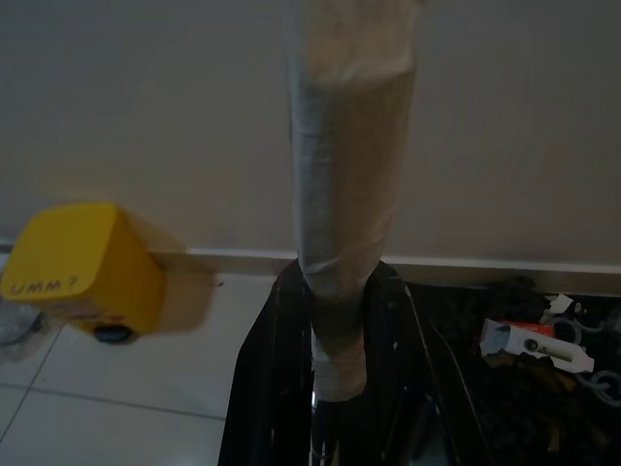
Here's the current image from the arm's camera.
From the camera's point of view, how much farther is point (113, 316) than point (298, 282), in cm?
Roughly 75.6 centimetres.
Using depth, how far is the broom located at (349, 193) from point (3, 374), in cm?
Roughly 118.6 centimetres.
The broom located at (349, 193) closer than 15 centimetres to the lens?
Yes.
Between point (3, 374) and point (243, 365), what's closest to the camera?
Point (243, 365).
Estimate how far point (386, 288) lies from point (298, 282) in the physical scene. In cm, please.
Roughly 1.8 centimetres.
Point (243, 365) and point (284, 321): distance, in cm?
Roughly 1.0 centimetres.
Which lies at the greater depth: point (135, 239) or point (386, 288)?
Point (135, 239).
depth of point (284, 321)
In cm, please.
Roughly 6.9 centimetres.
